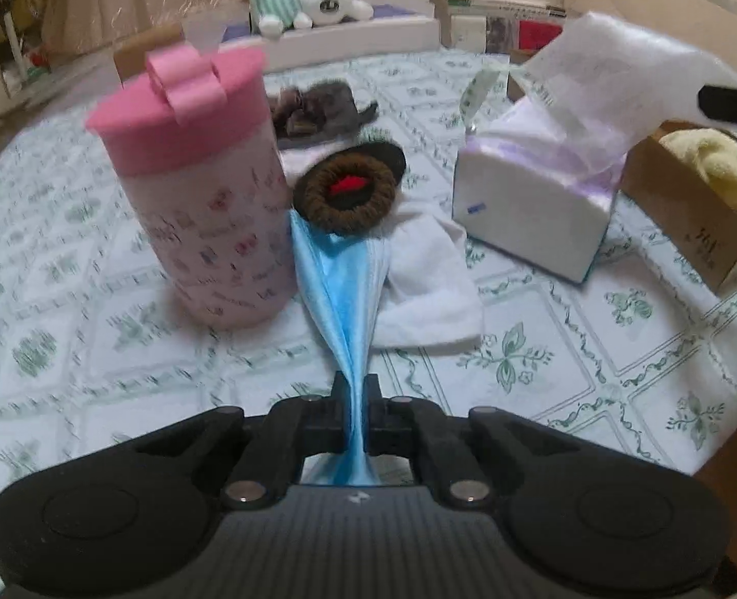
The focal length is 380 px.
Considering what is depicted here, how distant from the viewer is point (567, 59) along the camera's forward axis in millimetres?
144

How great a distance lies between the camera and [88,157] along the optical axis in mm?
372

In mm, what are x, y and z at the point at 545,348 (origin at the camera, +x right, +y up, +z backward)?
(96, -27, -191)

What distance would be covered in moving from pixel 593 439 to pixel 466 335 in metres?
0.087

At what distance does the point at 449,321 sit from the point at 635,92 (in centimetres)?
15.3

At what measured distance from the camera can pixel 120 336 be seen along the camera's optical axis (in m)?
0.203

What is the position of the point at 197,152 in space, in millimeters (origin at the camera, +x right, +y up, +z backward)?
(-67, 58, -132)

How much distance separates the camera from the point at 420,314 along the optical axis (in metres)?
0.193

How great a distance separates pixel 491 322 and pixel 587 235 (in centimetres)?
7.3

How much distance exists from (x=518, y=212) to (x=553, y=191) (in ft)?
0.089

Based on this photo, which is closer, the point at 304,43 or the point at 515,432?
the point at 515,432

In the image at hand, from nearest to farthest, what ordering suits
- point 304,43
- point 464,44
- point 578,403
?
point 578,403
point 304,43
point 464,44

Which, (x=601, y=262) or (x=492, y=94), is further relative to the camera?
(x=492, y=94)

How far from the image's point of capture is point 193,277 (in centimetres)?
17.9

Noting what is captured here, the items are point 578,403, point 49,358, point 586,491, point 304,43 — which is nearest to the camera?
point 586,491

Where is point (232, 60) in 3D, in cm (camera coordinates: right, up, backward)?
(-6.3, 11.0, -14.4)

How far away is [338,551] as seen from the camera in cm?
4.8

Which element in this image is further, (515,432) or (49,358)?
(49,358)

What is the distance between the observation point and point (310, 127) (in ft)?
1.075

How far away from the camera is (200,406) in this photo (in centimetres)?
17.8

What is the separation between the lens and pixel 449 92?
0.406m

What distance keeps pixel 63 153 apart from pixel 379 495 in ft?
1.996

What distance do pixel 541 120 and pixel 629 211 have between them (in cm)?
11.9
